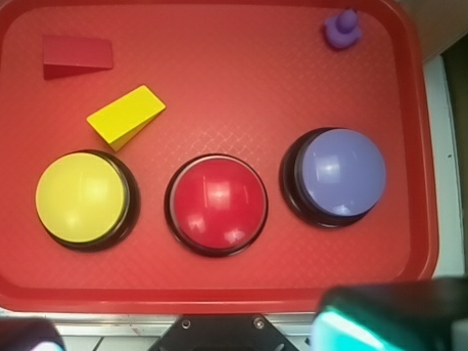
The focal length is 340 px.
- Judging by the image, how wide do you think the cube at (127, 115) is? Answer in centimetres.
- Probably around 3.3 centimetres.
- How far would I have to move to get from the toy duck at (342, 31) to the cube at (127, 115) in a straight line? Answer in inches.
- Around 8.3 inches.
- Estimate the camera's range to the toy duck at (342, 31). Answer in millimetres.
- Maybe 297 millimetres.
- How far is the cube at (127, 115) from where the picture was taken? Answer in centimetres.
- Looks like 28.3 centimetres.
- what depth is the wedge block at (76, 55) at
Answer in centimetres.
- It's roughly 29.8 centimetres from the lens.
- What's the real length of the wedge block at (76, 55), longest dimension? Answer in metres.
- It measures roughly 0.061 metres.
